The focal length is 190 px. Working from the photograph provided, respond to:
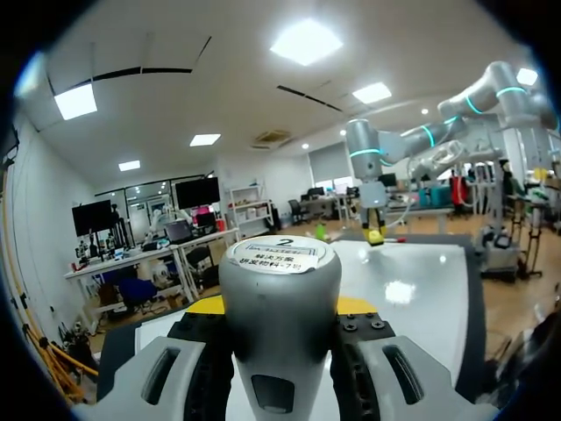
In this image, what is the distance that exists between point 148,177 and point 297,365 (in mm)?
6282

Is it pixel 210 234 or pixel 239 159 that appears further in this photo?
pixel 239 159

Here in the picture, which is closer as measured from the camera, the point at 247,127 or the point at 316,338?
the point at 316,338

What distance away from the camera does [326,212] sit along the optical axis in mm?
5714

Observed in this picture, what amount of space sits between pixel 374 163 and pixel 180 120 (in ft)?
10.615

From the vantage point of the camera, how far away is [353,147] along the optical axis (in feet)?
1.722

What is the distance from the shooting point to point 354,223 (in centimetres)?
458.7

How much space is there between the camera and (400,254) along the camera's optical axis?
541 millimetres

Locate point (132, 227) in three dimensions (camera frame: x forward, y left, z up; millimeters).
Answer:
(4198, 4588, -313)

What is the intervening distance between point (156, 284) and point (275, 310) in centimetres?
341.8

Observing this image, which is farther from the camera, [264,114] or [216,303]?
[264,114]

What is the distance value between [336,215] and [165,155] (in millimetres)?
5109

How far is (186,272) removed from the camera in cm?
184.2

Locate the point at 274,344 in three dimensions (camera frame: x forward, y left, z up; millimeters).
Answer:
(62, 4, -51)

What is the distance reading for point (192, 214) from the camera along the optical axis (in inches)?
91.21

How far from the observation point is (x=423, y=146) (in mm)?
499

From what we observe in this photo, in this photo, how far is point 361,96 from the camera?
2.593 metres
